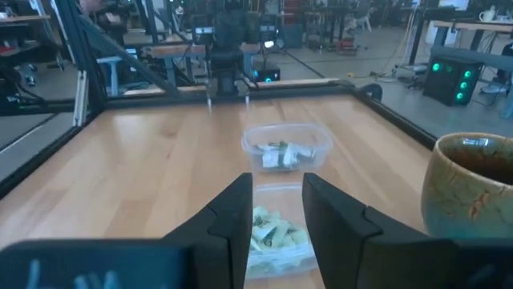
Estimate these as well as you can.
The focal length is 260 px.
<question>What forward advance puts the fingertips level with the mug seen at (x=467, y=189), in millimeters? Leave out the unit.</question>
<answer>100</answer>
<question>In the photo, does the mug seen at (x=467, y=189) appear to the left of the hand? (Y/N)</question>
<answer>N</answer>
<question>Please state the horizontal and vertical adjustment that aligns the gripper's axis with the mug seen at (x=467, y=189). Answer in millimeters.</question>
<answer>right: 171, then down: 59</answer>
